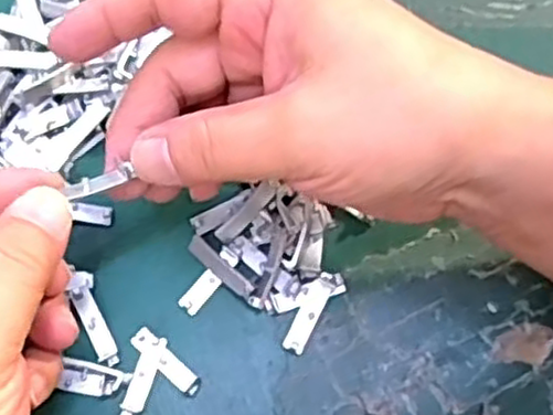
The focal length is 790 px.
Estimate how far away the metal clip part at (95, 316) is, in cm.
27.3
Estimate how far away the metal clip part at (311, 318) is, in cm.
27.3
